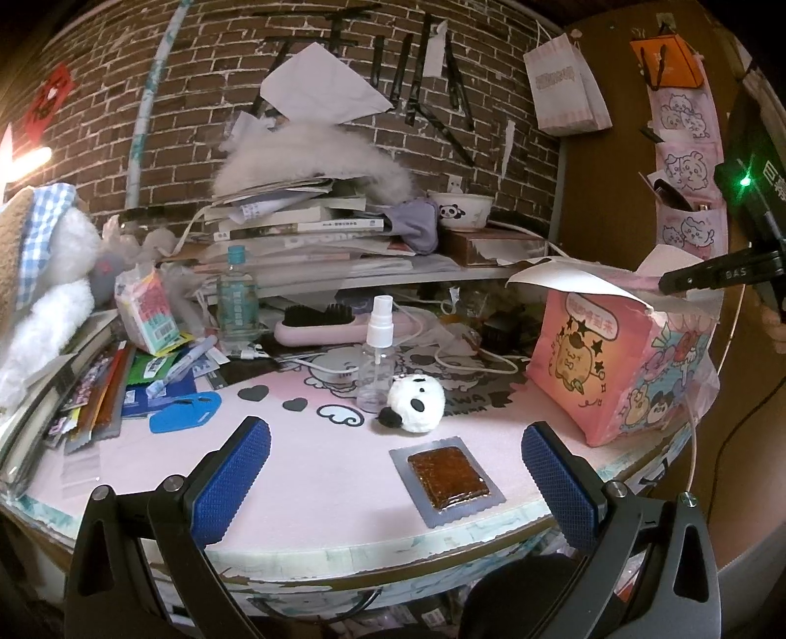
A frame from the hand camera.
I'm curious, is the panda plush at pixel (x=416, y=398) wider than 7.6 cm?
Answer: no
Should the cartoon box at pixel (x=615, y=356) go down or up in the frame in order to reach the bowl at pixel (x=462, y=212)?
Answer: up
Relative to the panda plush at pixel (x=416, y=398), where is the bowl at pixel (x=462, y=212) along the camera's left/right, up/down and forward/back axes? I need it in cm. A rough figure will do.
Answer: 9 cm right, 25 cm up and 21 cm forward
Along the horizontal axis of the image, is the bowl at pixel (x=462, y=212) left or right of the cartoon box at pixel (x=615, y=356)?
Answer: left
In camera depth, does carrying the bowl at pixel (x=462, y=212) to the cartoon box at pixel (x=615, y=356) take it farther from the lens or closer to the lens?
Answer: closer
